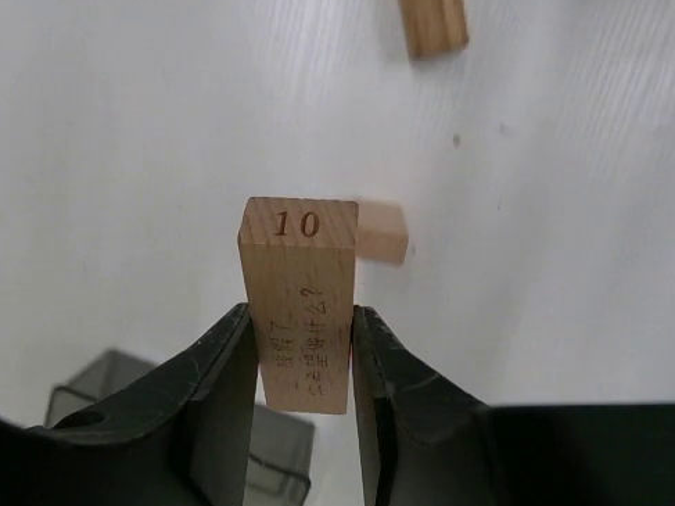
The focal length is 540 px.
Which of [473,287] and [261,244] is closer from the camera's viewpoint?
[261,244]

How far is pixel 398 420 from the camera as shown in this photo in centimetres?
7.1

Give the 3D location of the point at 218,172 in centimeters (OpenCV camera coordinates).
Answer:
(-7.3, -4.9, 33.2)

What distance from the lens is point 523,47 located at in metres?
0.30

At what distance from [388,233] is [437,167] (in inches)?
4.08

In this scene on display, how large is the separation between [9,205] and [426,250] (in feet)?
0.89

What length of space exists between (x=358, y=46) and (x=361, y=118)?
4.0 cm

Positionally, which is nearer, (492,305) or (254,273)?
(254,273)

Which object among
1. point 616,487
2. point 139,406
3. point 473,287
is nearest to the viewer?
point 616,487

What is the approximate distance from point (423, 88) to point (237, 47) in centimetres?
11.0

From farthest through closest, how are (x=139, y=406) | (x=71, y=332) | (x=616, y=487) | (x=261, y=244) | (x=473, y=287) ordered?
(x=71, y=332)
(x=473, y=287)
(x=261, y=244)
(x=139, y=406)
(x=616, y=487)

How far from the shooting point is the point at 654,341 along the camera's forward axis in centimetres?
34.2

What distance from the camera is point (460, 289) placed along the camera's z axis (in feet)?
1.12

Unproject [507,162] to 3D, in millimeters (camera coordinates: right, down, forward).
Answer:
(100, -53, 320)

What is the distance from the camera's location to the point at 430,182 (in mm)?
326

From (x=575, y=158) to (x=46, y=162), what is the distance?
323 mm

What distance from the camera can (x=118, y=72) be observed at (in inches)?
12.63

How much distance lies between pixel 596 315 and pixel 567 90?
0.14 meters

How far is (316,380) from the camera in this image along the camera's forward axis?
0.487ft

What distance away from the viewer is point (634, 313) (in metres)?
0.34

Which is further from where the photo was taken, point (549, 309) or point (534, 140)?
point (549, 309)

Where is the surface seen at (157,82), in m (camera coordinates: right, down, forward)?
(-0.108, -0.102, 0.321)

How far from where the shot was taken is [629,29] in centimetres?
29.8
